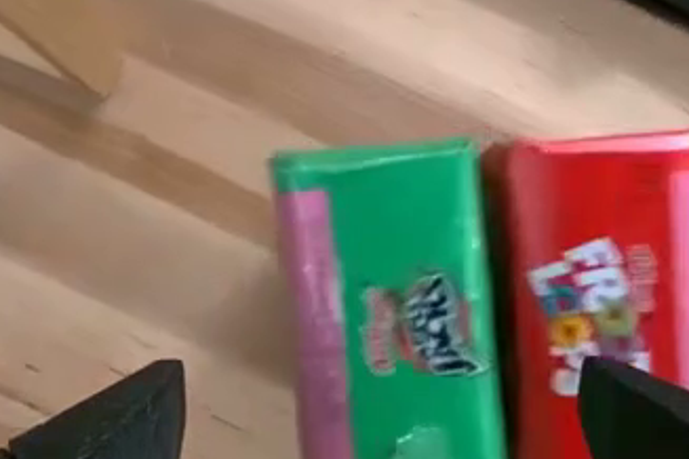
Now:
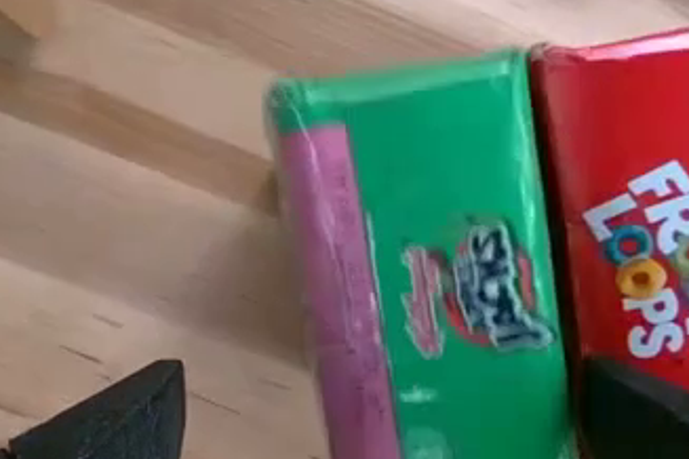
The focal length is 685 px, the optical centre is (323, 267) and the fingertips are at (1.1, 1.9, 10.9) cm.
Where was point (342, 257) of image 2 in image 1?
[316, 292]
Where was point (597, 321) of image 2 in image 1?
[532, 360]
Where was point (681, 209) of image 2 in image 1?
[606, 278]
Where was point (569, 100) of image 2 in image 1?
[525, 182]
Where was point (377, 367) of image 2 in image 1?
[338, 380]
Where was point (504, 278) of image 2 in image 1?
[444, 318]
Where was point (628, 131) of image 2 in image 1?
[568, 211]
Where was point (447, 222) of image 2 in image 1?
[403, 270]
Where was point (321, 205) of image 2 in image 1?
[303, 250]
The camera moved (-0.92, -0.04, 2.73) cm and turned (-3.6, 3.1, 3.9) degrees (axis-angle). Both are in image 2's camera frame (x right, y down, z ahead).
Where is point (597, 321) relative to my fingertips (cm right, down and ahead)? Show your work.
In image 1: (532, 360)
Lens distortion: small
Without the rotation = (532, 360) rotated by (3.6, -3.1, -3.9) degrees = (495, 303)
Parallax in x = 495 - 597 = -102 px
Pixels from centre = 495 - 323 = 172 px
Depth = (focal length * move right - pixels from centre * move ahead) / parallax = (685 * (-0.92) - 172 * 2.73) / (-102) = (-630.2 - 469.56) / (-102) = -1099.76 / (-102) = 10.8 cm
Right of the camera = (x - centre x) * depth / focal length = (597 - 323) * 10.8 / 685 = 4.3 cm
Down from the camera = (y - centre y) * depth / focal length = (321 - 267) * 10.8 / 685 = 0.9 cm
From the fingertips = (right, down, depth) - fingertips = (4.3, 0.9, 10.8) - (1.1, 1.9, 10.9) = (3.2, -1.0, -0.1) cm
Between the fingers? maybe
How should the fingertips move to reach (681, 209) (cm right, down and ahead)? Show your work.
In image 1: (606, 278)
Lens distortion: small
Without the rotation = (606, 278) rotated by (3.6, -3.1, -3.9) degrees = (563, 217)
Parallax in x = 563 - 681 = -118 px
Pixels from centre = 563 - 323 = 240 px
Depth = (focal length * move right - pixels from centre * move ahead) / parallax = (685 * (-0.92) - 240 * 2.73) / (-118) = (-630.2 - 655.2) / (-118) = -1285.4 / (-118) = 10.9 cm
Right of the camera = (x - centre x) * depth / focal length = (681 - 323) * 10.9 / 685 = 5.7 cm
Down from the camera = (y - centre y) * depth / focal length = (209 - 267) * 10.9 / 685 = -0.9 cm
From the fingertips = (right, down, depth) - fingertips = (5.7, -0.9, 10.9) - (1.1, 1.9, 10.9) = (4.6, -2.8, 0.0) cm
Between the fingers? no
